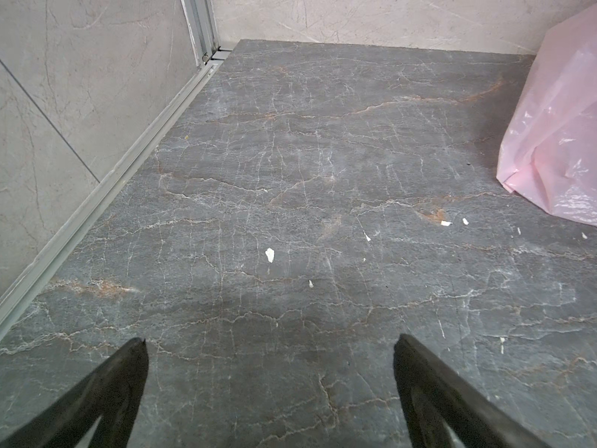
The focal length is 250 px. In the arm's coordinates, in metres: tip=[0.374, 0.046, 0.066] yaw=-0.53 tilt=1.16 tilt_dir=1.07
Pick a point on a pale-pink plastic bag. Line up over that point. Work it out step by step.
Pale-pink plastic bag: pixel (563, 164)
Going straight down, the gripper lands at: (276, 382)
Offset right in the picture ~ 0.211 m
Offset up in the picture ~ 0.115 m
Picture right, in the arm's axes = (cos(yaw), sin(yaw)) = (cos(-0.53), sin(-0.53)) = (0.863, -0.506)
Picture up, in the arm's axes = (-sin(yaw), cos(yaw)) = (0.506, 0.863)
Move = offset right * picture right + offset up * picture up = 0.211 * (0.863, -0.506) + 0.115 * (0.506, 0.863) = (0.240, -0.008) m
New position = tip + move = (0.374, 0.046) + (0.240, -0.008) = (0.614, 0.038) m
Length of the move = sqrt(0.240**2 + (-0.008)**2) = 0.240 m
Lined up already (within 0.02 m)? 0.240 >= 0.02, so no
